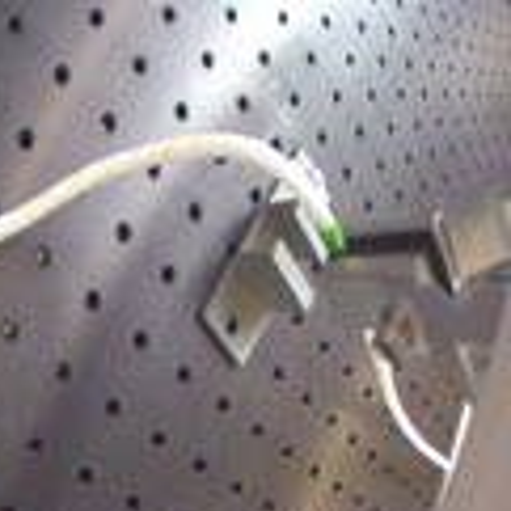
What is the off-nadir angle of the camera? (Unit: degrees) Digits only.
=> 37
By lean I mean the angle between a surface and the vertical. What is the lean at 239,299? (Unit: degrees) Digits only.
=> 88
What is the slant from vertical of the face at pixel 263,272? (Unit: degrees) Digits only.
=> 2
